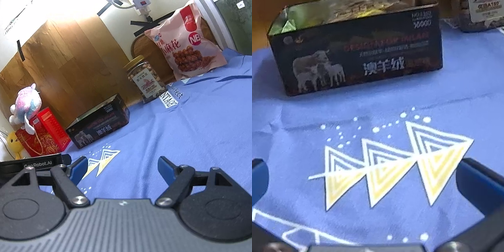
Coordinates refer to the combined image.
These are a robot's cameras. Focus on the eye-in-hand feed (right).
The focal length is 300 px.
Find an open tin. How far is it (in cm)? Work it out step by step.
Position in the image: (358, 52)
Edges: (272, 54), (439, 23)
Apparent size = √((439 - 272)² + (54 - 23)²) = 170 px
True size ≈ 19.7 cm
Distance = focal length × true size / apparent size = 300 × 19.7 / 170 = 34.8 cm
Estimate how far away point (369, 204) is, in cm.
22.2
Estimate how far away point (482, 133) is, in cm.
26.1
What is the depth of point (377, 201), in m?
0.223
